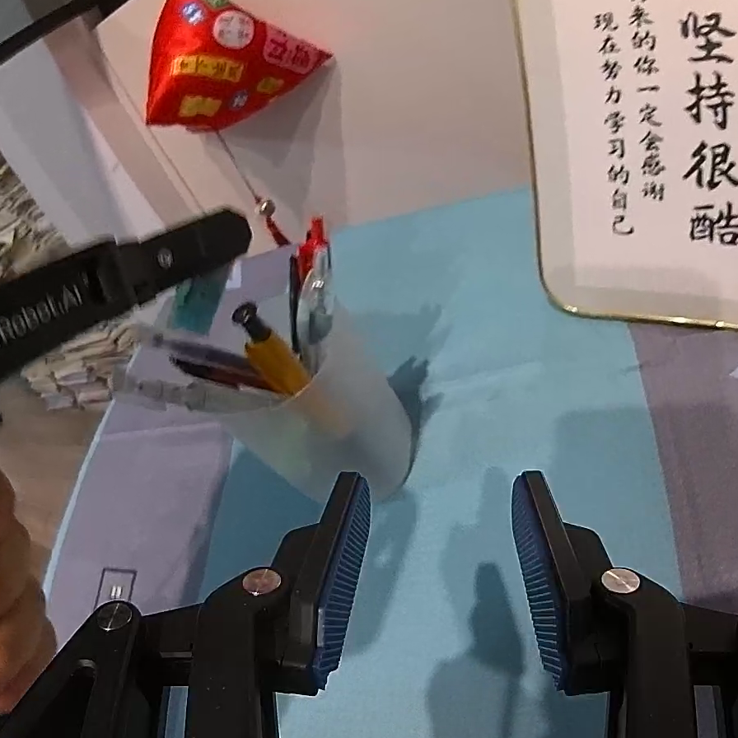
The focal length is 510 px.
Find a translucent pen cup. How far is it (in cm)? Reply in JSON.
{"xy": [348, 422], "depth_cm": 21.5}
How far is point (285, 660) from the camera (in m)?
0.064
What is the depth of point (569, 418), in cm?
25.0
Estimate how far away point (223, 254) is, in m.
0.154
